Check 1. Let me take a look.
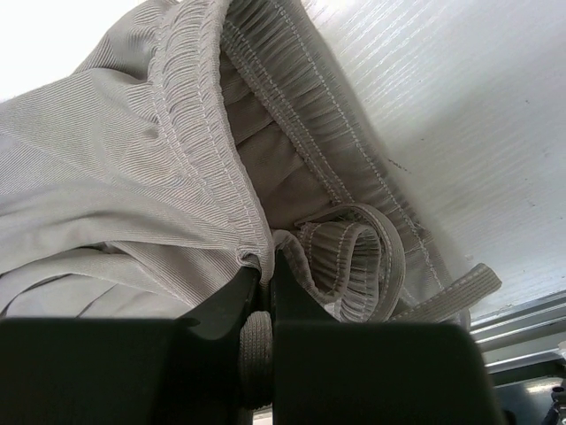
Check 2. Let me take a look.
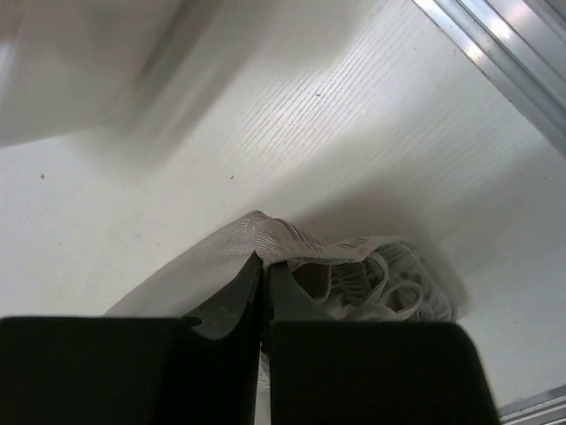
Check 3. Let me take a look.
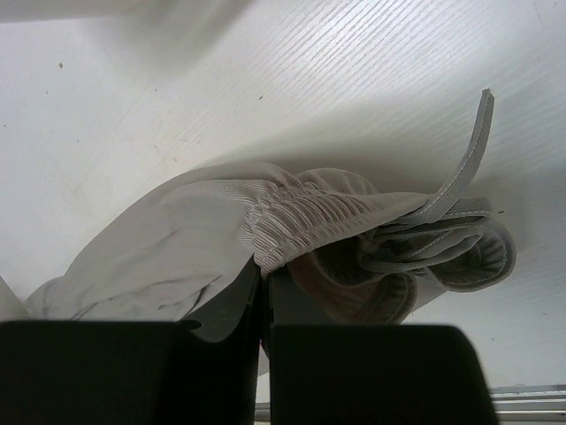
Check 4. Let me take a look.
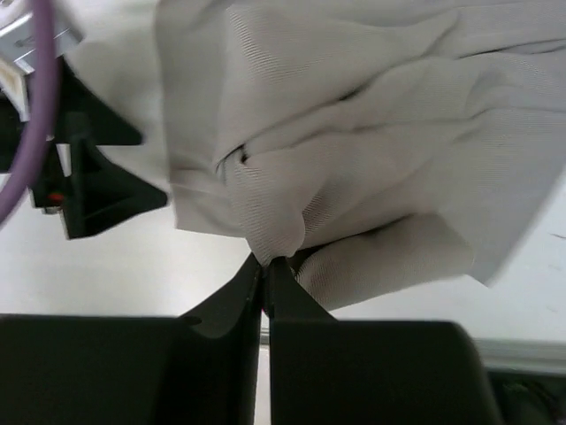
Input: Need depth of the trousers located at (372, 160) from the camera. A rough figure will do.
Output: approx. 241 mm
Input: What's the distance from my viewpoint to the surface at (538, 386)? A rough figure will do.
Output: approx. 407 mm
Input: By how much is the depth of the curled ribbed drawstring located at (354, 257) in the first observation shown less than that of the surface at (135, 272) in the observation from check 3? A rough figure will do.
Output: 290 mm
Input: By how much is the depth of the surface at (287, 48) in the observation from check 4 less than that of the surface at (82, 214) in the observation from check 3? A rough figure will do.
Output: 301 mm
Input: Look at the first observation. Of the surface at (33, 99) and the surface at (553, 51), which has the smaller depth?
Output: the surface at (553, 51)
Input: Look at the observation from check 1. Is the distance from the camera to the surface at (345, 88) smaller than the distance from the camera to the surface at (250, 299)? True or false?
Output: false
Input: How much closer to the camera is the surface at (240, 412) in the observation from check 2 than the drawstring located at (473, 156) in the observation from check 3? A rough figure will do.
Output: 134 mm
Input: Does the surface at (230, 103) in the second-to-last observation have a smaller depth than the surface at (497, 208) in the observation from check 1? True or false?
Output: false
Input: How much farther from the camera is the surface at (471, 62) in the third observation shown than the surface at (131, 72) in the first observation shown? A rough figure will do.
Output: 31 mm
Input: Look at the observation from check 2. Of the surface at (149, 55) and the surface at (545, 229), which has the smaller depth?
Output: the surface at (545, 229)
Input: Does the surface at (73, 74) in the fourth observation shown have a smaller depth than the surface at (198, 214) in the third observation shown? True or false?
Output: true
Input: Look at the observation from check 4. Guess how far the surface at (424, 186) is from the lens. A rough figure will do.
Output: approx. 289 mm
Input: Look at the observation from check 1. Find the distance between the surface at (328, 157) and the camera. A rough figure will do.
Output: approx. 171 mm
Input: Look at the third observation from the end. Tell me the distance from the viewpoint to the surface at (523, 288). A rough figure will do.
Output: approx. 250 mm
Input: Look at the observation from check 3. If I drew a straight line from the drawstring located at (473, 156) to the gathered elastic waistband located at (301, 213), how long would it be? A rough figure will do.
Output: approx. 131 mm
